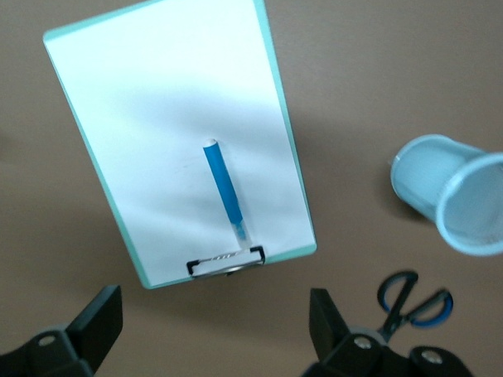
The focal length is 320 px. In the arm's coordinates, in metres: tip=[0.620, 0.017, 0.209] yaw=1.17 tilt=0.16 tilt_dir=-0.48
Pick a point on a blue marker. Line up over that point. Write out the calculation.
Blue marker: at (213, 152)
Spot straight below the gripper: (230, 185)
Gap right in the image ~ -0.018 m
Gap up in the image ~ 0.037 m
Image right, in the arm's axes = (cos(yaw), sin(yaw)) = (cos(1.17), sin(1.17)) = (0.390, 0.921)
Image up, in the arm's axes = (-sin(yaw), cos(yaw)) = (-0.921, 0.390)
Move = gap right * image right + gap up * image up = -0.018 * (0.390, 0.921) + 0.037 * (-0.921, 0.390) = (-0.041, -0.002) m
Goal = tip + move = (0.620, 0.017) + (-0.041, -0.002) = (0.579, 0.015) m
Distance to move = sqrt((-0.041)**2 + (-0.002)**2) = 0.041 m
Lined up before moving (within 0.02 m)? 0.041 >= 0.02, so no
